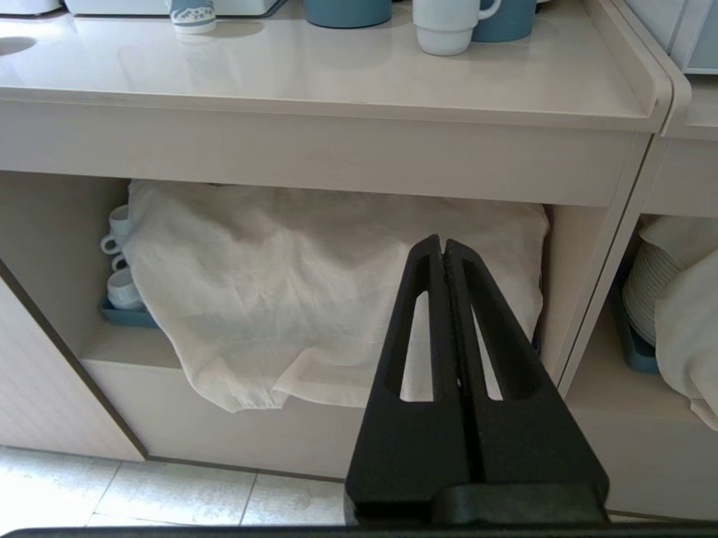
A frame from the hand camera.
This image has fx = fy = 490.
How far is pixel x=712, y=288 from me, looking through this camera in cm?

64.2 centimetres

depth from camera for pixel x=156, y=416
Report lengths in cm.

99.3 centimetres

how far away is pixel x=263, y=126 from the camera in this shot
Report lengths in cm.

50.3 centimetres

Would you say pixel x=91, y=203 or pixel x=46, y=436 is farther from the camera?

pixel x=46, y=436

